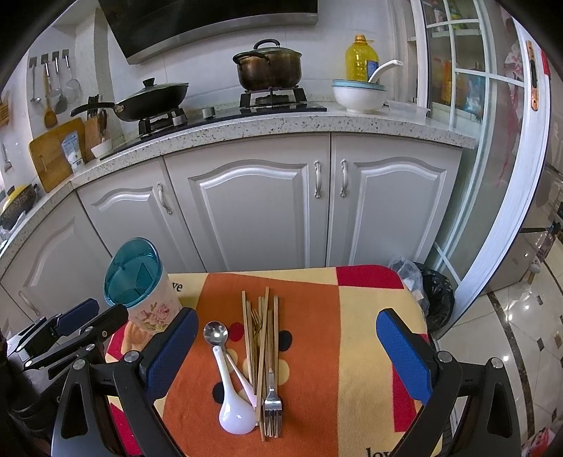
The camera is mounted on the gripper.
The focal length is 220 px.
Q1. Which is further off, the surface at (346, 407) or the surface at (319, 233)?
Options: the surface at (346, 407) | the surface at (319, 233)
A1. the surface at (319, 233)

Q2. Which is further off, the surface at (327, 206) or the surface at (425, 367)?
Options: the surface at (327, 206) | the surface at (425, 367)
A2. the surface at (327, 206)

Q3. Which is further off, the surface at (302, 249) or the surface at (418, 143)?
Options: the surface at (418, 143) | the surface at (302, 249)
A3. the surface at (302, 249)

